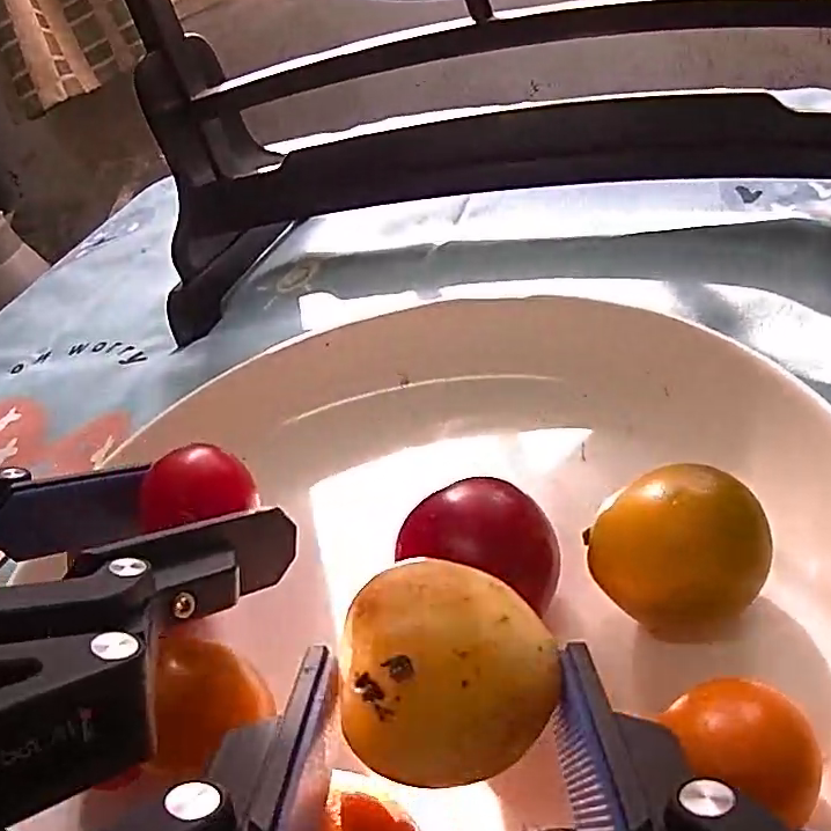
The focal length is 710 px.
Operator: Looking at the picture, what's the actual width of the yellow speckled fruit located at x=446, y=657? Measure in metres.
Robot: 0.034 m
Operator: What is the true 3D distance from the orange located at x=741, y=735 to the yellow speckled fruit located at x=446, y=657? Measure in metres.
Robot: 0.054 m
Operator: Report the depth value at the yellow speckled fruit located at x=446, y=657. Measure in metres.
Robot: 0.101 m
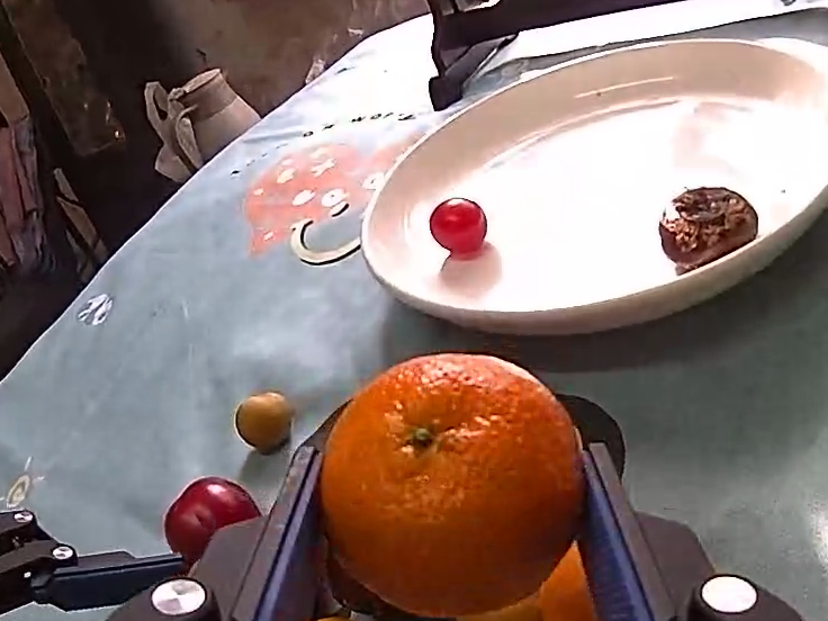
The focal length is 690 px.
Operator: Looking at the picture, what's the actual width of the large orange located at x=450, y=461? Measure in metres.
Robot: 0.041 m
Operator: What is the true 3D distance from the large orange located at x=450, y=461 to the white plate located at x=575, y=156? Measure in metres.
Robot: 0.314 m
Operator: Report the depth value at the white jug. Measure in metres.
Robot: 1.113 m
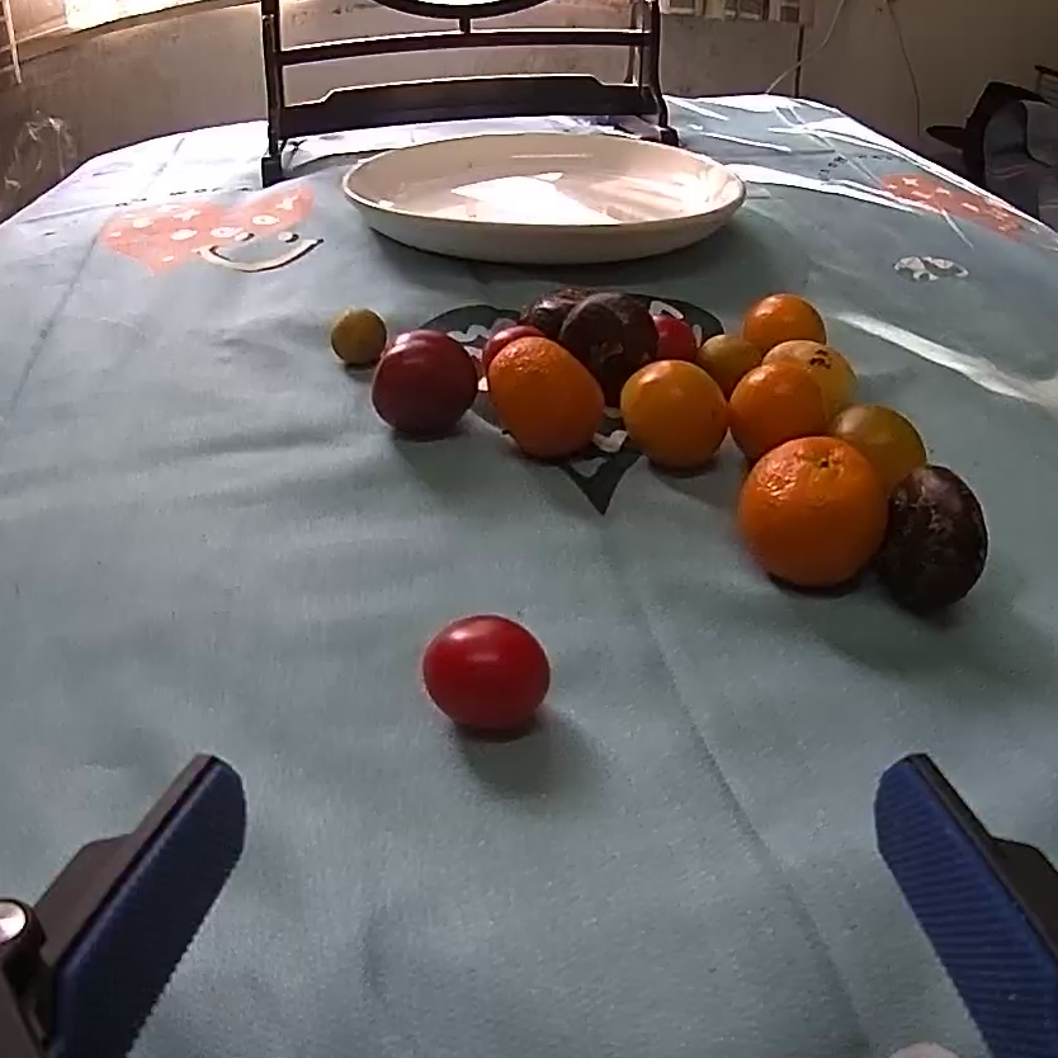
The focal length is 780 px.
Operator: Looking at the picture, what's the actual width of the small red tomato-like fruit located at x=482, y=669? Measure in metres.
Robot: 0.030 m
Operator: What is the true 3D distance from the light blue patterned cloth located at x=560, y=1040 to the white plate located at x=518, y=198? Measure in metres.
Robot: 0.498 m
Operator: Report the depth value at the white plate. Measure in metres.
Robot: 0.500 m
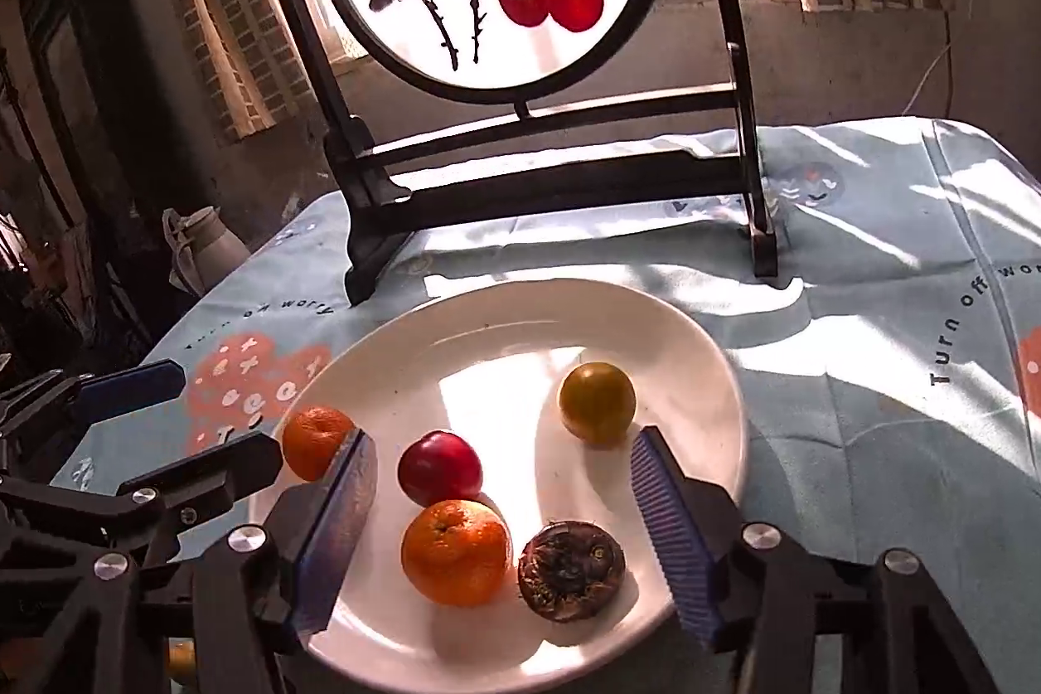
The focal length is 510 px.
Operator: Looking at the picture, what's the actual width of the small yellow fruit located at x=598, y=401? Measure in metres.
Robot: 0.037 m
Operator: What is the true 3D distance from the white jug located at x=207, y=251 to the small yellow fruit located at x=598, y=401? Measure in metres.
Robot: 0.984 m
Operator: Report the depth value at the white plate. Measure in metres.
Robot: 0.325 m
